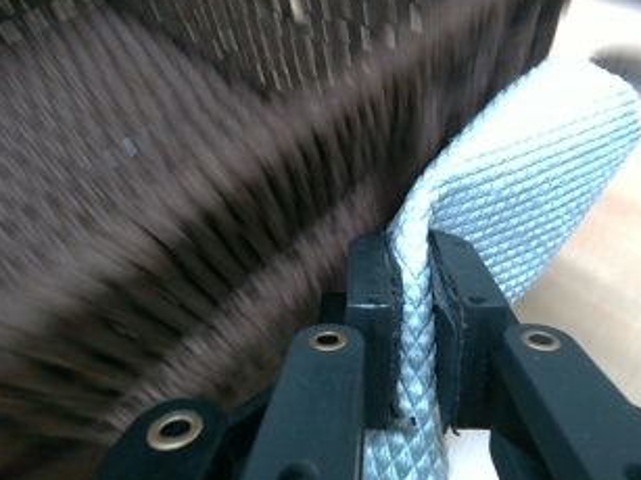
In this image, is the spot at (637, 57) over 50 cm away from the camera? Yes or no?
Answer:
No.
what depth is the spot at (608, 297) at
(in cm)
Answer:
About 17.6 cm.
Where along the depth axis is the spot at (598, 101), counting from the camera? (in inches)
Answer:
About 4.4 in.
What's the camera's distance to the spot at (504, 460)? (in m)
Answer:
About 0.066 m.
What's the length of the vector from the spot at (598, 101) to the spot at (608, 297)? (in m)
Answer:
About 0.100 m.
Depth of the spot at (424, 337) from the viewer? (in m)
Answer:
About 0.086 m.
